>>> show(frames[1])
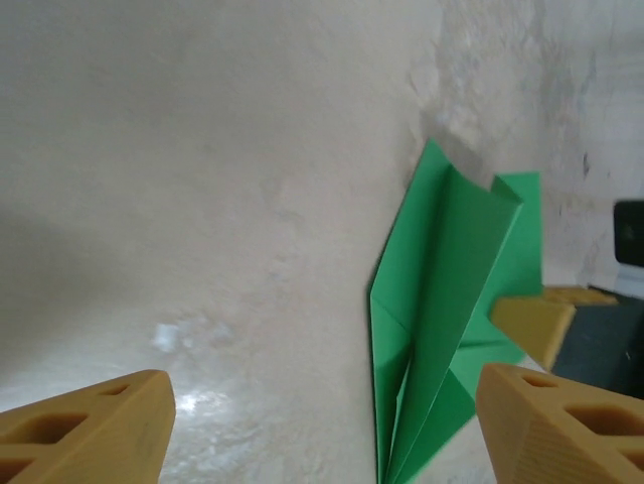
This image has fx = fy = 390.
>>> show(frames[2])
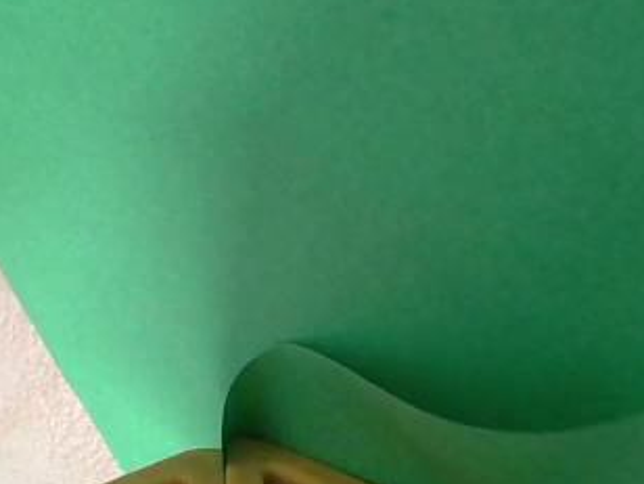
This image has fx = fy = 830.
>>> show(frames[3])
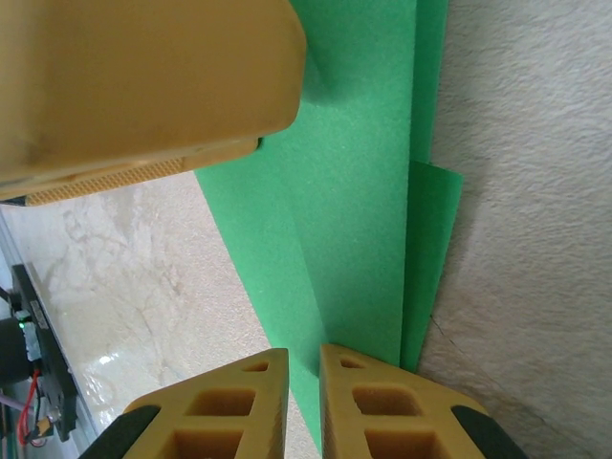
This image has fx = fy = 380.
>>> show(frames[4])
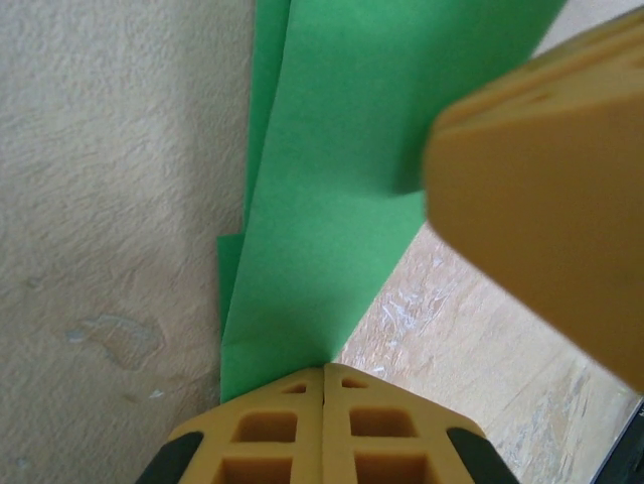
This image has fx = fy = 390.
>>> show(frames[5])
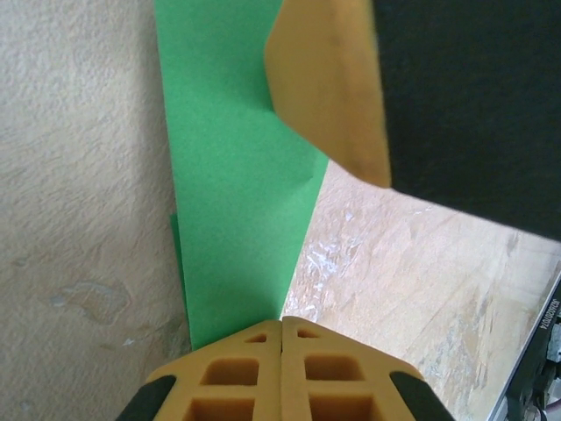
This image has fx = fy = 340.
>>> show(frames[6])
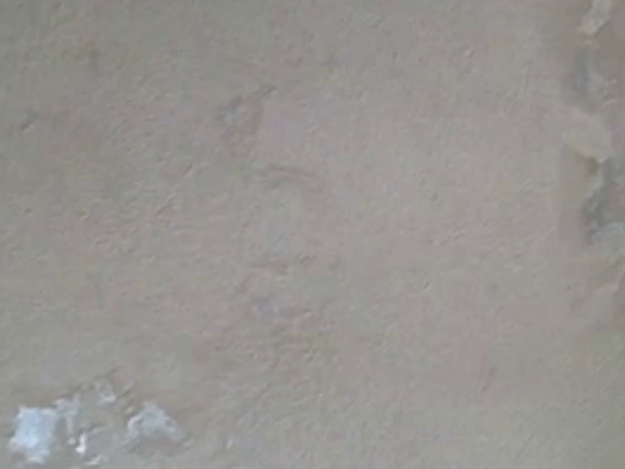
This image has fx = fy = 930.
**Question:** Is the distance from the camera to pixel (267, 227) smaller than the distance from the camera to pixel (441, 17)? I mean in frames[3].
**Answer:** No

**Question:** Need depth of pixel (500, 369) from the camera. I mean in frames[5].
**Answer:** 27.3 cm

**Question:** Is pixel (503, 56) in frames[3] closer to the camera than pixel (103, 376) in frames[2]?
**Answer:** Yes

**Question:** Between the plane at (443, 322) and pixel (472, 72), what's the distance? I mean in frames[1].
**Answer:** 14.2 cm

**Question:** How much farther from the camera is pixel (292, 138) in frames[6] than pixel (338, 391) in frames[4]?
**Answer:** 9.1 cm

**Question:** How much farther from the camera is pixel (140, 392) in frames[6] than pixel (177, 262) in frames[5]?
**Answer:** 7.8 cm

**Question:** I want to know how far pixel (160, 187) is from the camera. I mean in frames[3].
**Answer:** 15.2 cm

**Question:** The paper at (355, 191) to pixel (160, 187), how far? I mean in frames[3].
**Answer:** 10.1 cm

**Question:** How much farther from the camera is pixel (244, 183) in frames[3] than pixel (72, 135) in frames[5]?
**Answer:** 4.1 cm

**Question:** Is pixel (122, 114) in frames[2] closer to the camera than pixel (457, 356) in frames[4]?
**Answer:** Yes

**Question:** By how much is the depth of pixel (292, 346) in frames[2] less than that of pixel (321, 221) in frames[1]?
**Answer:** 8.8 cm

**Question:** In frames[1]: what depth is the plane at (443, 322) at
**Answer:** 19.3 cm

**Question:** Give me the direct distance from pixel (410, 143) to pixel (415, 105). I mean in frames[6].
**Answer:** 0.7 cm

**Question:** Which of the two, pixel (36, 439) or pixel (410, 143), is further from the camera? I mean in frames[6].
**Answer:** Pixel (410, 143)

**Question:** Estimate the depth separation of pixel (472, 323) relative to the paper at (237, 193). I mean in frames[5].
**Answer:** 13.9 cm

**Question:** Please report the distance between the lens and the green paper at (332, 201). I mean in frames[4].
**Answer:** 7.4 cm

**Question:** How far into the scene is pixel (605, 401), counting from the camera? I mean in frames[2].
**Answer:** 5.8 cm

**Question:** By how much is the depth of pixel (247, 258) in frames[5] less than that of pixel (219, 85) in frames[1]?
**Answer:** 3.8 cm

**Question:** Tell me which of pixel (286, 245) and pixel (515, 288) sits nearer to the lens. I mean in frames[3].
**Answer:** Pixel (515, 288)

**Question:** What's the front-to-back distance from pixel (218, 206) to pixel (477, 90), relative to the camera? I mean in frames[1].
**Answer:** 9.9 cm

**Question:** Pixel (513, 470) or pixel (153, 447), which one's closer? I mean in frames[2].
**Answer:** Pixel (513, 470)

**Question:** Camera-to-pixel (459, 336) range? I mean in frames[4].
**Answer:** 13.0 cm

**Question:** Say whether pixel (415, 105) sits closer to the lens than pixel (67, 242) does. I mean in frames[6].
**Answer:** No

